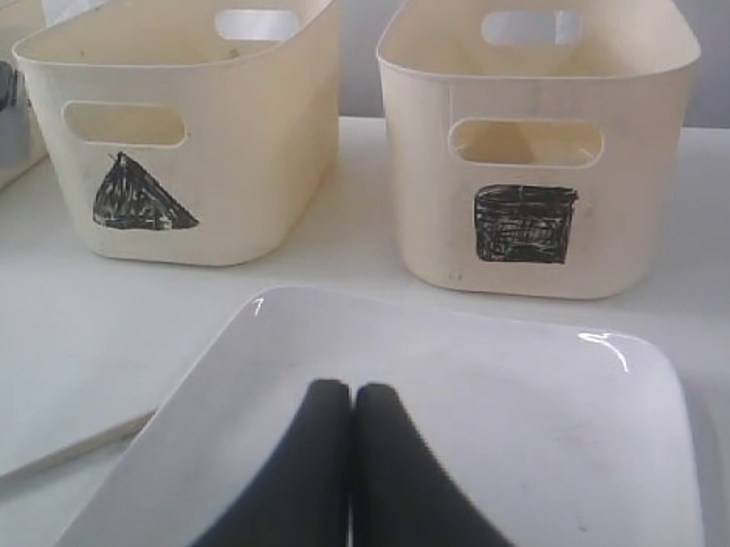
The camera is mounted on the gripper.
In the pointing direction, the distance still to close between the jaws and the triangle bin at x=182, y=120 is 35.1 cm.
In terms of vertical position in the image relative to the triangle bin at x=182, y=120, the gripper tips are further down.
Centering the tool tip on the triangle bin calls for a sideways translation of 9.7 cm to the left.
